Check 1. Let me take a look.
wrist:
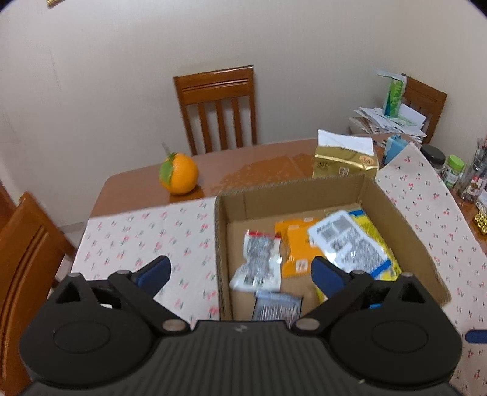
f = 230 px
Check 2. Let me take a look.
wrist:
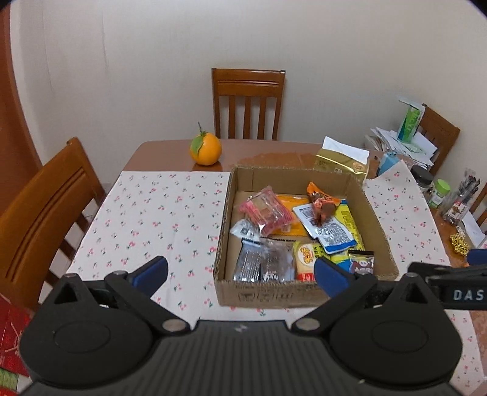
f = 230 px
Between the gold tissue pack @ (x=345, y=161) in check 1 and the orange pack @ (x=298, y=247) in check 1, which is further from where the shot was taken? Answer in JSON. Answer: {"result": "gold tissue pack"}
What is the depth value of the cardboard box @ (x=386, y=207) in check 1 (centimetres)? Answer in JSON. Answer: {"result_cm": 29}
